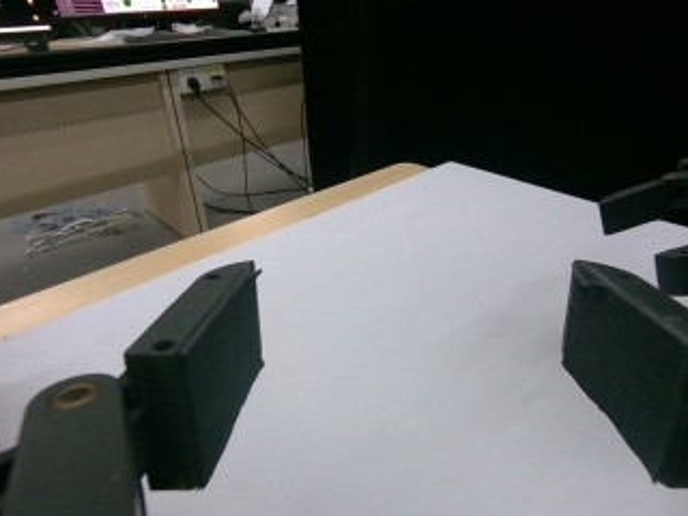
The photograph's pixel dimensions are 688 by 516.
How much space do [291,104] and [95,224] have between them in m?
0.996

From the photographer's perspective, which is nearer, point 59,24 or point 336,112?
point 336,112

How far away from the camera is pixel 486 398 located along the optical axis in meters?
0.314

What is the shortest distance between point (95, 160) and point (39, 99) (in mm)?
221

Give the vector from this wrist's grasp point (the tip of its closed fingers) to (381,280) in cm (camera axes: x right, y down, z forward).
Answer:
(1.9, 1.4, 33.4)

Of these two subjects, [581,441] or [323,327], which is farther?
[323,327]

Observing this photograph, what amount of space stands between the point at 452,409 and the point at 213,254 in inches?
13.25

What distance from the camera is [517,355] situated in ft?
1.141

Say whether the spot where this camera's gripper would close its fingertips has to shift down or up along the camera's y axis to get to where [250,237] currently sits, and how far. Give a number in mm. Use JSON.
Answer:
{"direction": "up", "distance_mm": 32}

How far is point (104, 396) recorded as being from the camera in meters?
0.064

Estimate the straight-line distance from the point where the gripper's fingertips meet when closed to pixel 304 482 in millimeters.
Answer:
204

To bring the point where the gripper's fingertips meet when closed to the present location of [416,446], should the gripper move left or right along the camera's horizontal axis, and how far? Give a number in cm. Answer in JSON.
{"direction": "right", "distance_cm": 2.7}

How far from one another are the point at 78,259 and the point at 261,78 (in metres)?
0.983

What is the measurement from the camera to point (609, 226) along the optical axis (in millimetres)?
276

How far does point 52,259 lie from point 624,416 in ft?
7.019

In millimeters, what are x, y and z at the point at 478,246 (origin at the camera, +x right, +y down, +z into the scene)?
(145, -13, 493)

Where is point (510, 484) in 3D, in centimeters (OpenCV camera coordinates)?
(9.5, 12.9, 25.9)

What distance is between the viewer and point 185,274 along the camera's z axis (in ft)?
1.556

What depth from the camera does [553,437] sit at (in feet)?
0.931

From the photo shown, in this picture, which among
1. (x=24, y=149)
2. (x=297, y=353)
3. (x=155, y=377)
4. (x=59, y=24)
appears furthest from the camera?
(x=59, y=24)

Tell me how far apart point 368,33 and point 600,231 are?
3.430 feet

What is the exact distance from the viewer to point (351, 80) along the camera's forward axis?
1.454m

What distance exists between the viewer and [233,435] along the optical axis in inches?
11.91

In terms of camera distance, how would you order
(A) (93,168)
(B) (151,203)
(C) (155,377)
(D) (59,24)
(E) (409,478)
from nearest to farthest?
(C) (155,377)
(E) (409,478)
(A) (93,168)
(D) (59,24)
(B) (151,203)

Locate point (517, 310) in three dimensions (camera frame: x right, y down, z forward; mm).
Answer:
(150, 46, 395)

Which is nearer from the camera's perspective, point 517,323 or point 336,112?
point 517,323

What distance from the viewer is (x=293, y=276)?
462mm
